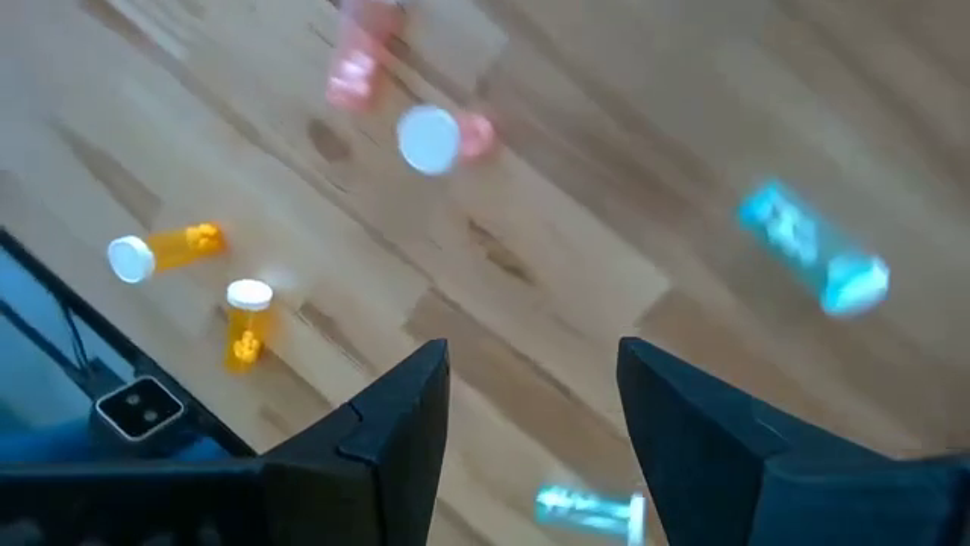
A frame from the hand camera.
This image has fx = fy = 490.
In this image, how far are the gripper's fingertips from the white cap at x=129, y=252?
Approximately 27.8 cm.
